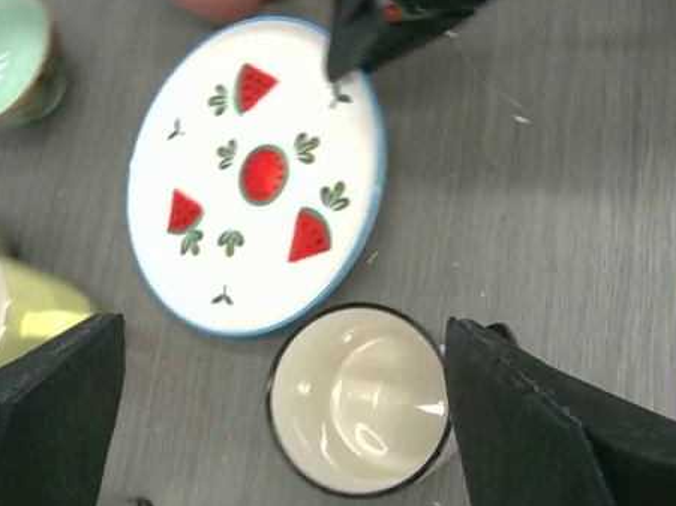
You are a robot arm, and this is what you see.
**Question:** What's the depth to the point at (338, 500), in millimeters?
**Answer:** about 380 mm

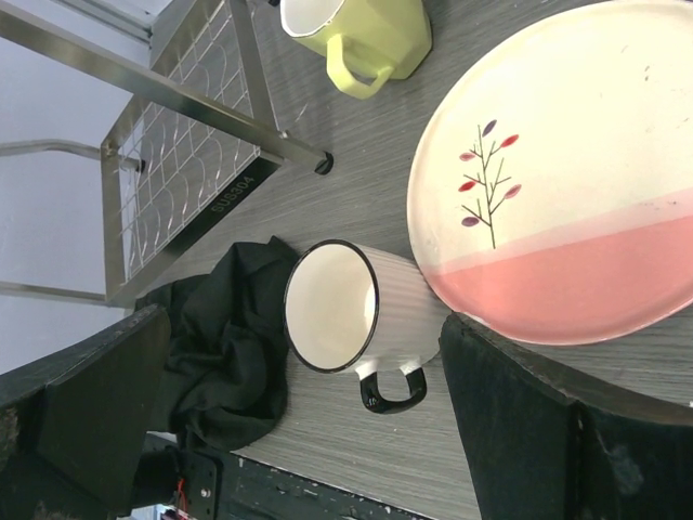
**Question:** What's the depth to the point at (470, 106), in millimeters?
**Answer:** about 345 mm

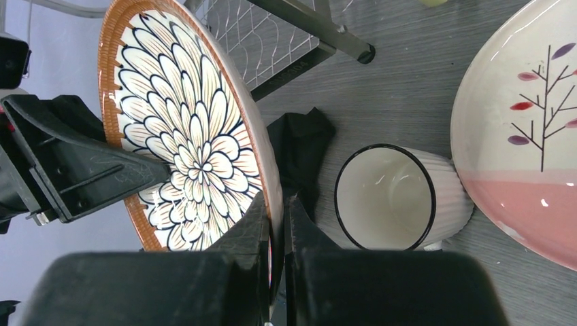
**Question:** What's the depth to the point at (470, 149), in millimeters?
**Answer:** about 243 mm

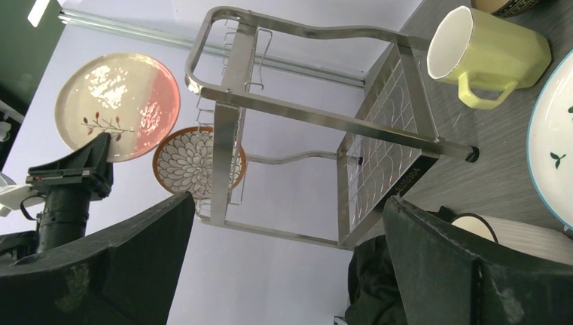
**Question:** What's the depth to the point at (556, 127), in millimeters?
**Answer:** about 323 mm

